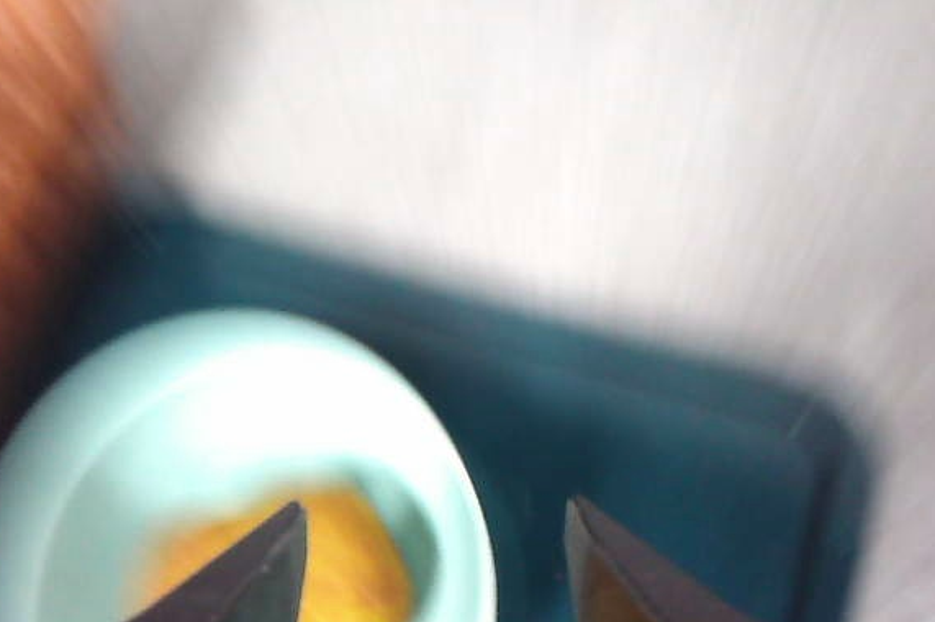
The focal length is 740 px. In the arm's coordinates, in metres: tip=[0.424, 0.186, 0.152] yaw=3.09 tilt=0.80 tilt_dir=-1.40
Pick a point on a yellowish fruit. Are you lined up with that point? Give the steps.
Yellowish fruit: at (331, 586)
Going straight down, the gripper lands at: (489, 570)
Error right in the picture ≈ -0.042 m
Error up in the picture ≈ -0.002 m
Picture right, in the arm's axes = (cos(yaw), sin(yaw)) = (cos(3.09), sin(3.09)) = (-0.999, 0.052)
Picture up, in the arm's axes = (-sin(yaw), cos(yaw)) = (-0.052, -0.999)
Move = error right * picture right + error up * picture up = -0.042 * (-0.999, 0.052) + (-0.002) * (-0.052, -0.999) = (0.042, 0.000) m
Target = tip + move = (0.424, 0.186) + (0.042, 0.000) = (0.466, 0.186) m
Distance to move = sqrt(0.042^2 + 0.000^2) = 0.042 m
Lined up (within 0.02 m)? 0.042 >= 0.02, so no
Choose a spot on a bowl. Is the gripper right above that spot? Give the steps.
Bowl: at (92, 450)
Going straight down, the gripper lands at: (489, 570)
Error right in the picture ≈ -0.122 m
Error up in the picture ≈ 0.038 m
Picture right, in the arm's axes = (cos(yaw), sin(yaw)) = (cos(3.09), sin(3.09)) = (-0.999, 0.052)
Picture up, in the arm's axes = (-sin(yaw), cos(yaw)) = (-0.052, -0.999)
Move = error right * picture right + error up * picture up = -0.122 * (-0.999, 0.052) + 0.038 * (-0.052, -0.999) = (0.120, -0.044) m
Target = tip + move = (0.424, 0.186) + (0.120, -0.044) = (0.544, 0.142) m
Distance to move = sqrt(0.120^2 + (-0.044)^2) = 0.128 m
Lined up (within 0.02 m)? 0.128 >= 0.02, so no
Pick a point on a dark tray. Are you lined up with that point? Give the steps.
Dark tray: at (668, 450)
Going straight down, the gripper lands at: (489, 570)
Error right in the picture ≈ 0.051 m
Error up in the picture ≈ 0.043 m
Picture right, in the arm's axes = (cos(yaw), sin(yaw)) = (cos(3.09), sin(3.09)) = (-0.999, 0.052)
Picture up, in the arm's axes = (-sin(yaw), cos(yaw)) = (-0.052, -0.999)
Move = error right * picture right + error up * picture up = 0.051 * (-0.999, 0.052) + 0.043 * (-0.052, -0.999) = (-0.053, -0.040) m
Target = tip + move = (0.424, 0.186) + (-0.053, -0.040) = (0.371, 0.146) m
Distance to move = sqrt((-0.053)^2 + (-0.040)^2) = 0.066 m
Lined up (within 0.02 m)? 0.066 >= 0.02, so no
